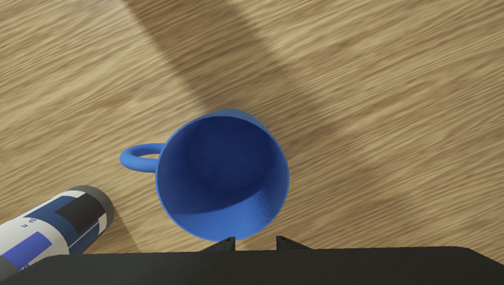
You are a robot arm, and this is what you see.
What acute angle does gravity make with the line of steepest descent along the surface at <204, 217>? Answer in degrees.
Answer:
0°
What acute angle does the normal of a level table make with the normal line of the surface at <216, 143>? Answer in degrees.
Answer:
0°
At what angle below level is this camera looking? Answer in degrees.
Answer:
79°
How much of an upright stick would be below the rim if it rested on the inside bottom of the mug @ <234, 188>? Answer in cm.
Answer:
9.1 centimeters
